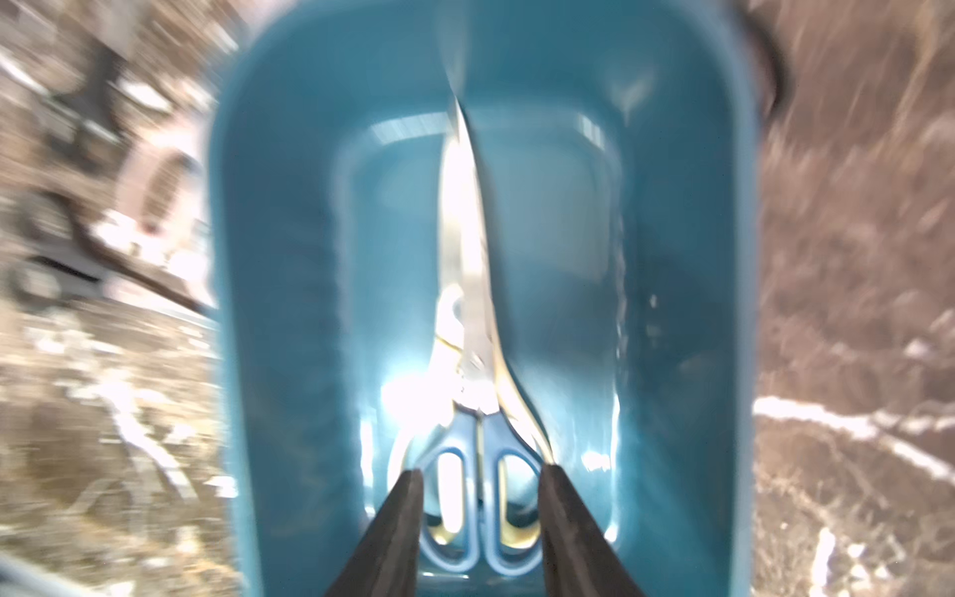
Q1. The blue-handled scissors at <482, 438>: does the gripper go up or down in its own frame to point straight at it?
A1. down

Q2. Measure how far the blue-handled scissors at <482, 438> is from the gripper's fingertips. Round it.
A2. 8cm

